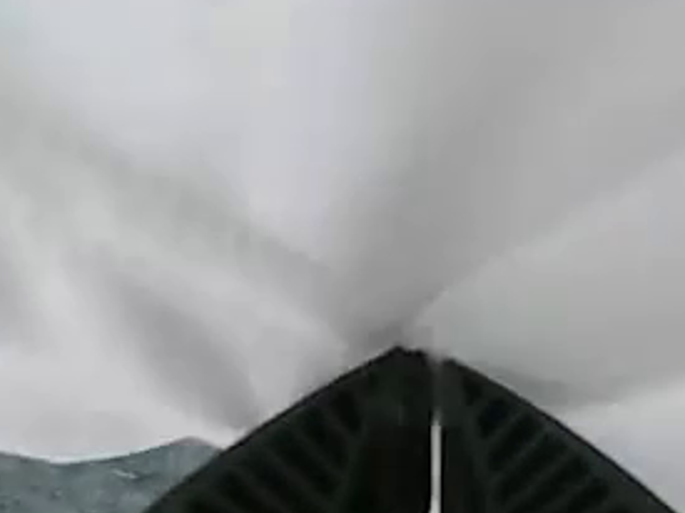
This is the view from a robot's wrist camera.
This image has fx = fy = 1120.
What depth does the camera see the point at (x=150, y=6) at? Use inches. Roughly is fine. 5 in
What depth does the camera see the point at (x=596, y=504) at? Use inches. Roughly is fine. 4 in
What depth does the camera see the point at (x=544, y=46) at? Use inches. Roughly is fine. 5 in
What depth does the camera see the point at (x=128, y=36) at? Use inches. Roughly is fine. 5 in
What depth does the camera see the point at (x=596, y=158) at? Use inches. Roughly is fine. 5 in
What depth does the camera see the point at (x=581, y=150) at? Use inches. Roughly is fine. 5 in
